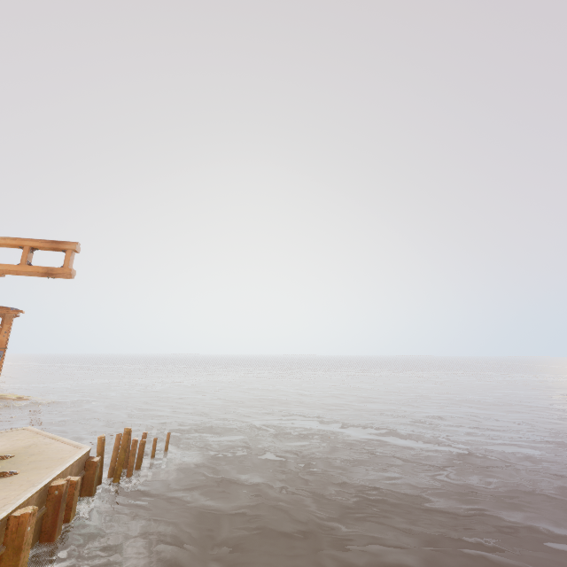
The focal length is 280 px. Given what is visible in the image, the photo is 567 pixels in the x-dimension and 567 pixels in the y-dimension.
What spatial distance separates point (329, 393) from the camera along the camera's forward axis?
44281 millimetres

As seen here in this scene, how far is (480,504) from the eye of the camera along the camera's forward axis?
11.8m

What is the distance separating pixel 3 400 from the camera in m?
29.8

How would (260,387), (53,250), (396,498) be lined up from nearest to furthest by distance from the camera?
(53,250) → (396,498) → (260,387)

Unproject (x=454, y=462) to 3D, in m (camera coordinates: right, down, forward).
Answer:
(9.89, 10.35, 16.36)

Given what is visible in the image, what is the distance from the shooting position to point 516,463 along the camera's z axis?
16281mm

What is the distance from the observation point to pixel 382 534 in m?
9.81

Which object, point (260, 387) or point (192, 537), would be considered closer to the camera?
point (192, 537)

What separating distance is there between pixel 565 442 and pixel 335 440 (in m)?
16.5

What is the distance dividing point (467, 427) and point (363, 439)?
10644 mm

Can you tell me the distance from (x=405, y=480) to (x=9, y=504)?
15200 mm

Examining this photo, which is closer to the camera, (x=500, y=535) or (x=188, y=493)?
(x=500, y=535)

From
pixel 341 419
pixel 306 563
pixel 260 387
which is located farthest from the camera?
pixel 260 387

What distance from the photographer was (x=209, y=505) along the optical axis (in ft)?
38.2

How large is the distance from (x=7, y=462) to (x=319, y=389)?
44.8 metres

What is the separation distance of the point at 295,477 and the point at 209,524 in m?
5.19

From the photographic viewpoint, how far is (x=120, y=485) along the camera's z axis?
1270cm

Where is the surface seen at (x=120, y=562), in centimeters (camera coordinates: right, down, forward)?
(-485, 831, 845)

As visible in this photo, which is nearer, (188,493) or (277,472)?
(188,493)

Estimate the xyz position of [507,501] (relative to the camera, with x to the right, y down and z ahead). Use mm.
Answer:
(9512, 9286, 12055)

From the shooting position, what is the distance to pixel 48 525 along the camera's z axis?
7969 mm

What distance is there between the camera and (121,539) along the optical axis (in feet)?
31.2

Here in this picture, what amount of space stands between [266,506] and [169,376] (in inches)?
2867
